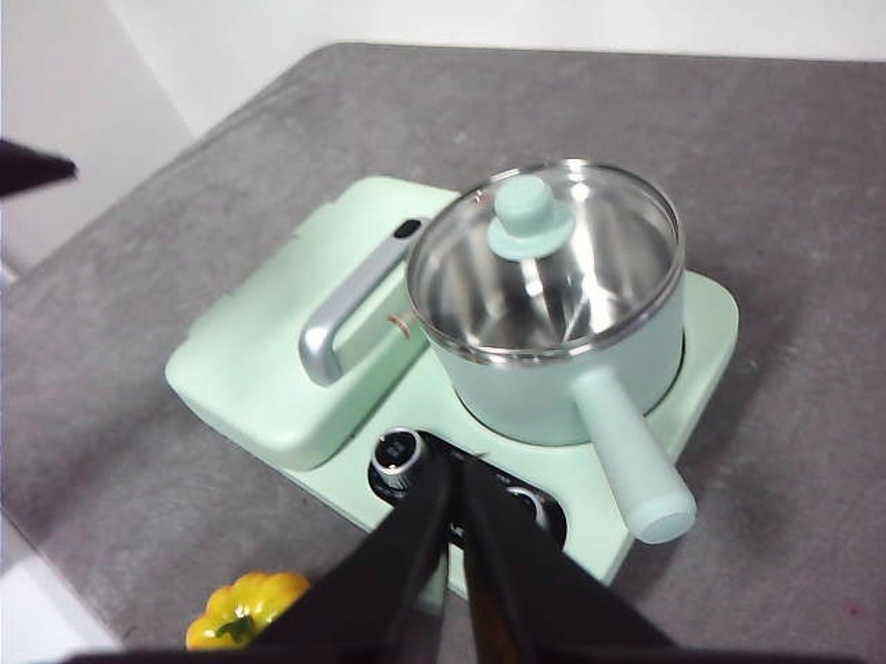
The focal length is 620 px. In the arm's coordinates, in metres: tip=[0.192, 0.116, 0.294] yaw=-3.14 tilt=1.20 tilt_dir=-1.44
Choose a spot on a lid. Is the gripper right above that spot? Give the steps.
Lid: at (548, 262)
Where the gripper would land: below the picture
Offset right in the picture: about 0.017 m
Offset up in the picture: about 0.206 m
Picture right, in the arm's axes = (cos(yaw), sin(yaw)) = (cos(-3.14), sin(-3.14)) = (-1.000, -0.002)
Picture up, in the arm's axes = (-sin(yaw), cos(yaw)) = (0.002, -1.000)
Move = offset right * picture right + offset up * picture up = 0.017 * (-1.000, -0.002) + 0.206 * (0.002, -1.000) = (-0.017, -0.206) m
Goal = tip + move = (0.192, 0.116) + (-0.017, -0.206) = (0.175, -0.090) m
Distance to move = sqrt((-0.017)^2 + (-0.206)^2) = 0.207 m
Lined up (within 0.02 m)? 0.207 >= 0.02, so no
